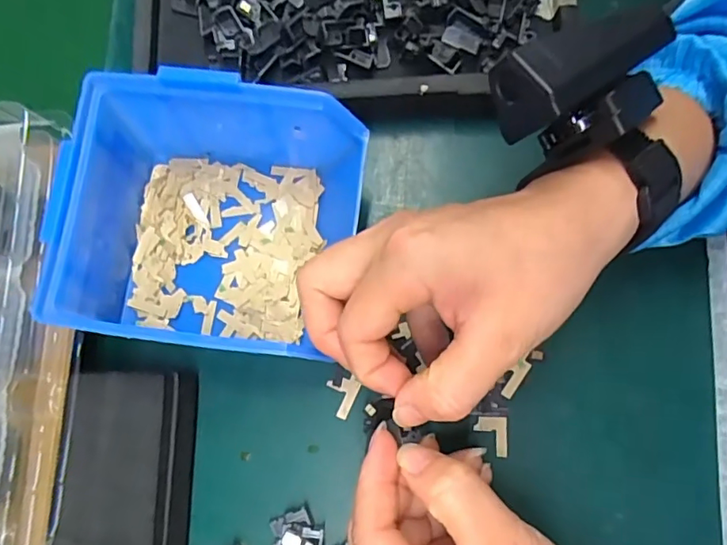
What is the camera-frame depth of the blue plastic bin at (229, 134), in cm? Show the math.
Edge pixels: (50, 187), (357, 230)
Actual span across the view: about 15.5 cm
Span in the image = sqrt((357 - 50)^2 + (230 - 187)^2) = 310 px
Focal length: about 530 px
Depth = focal length * actual span / span in the image = 530 * 15.5 / 310 = 26.5 cm
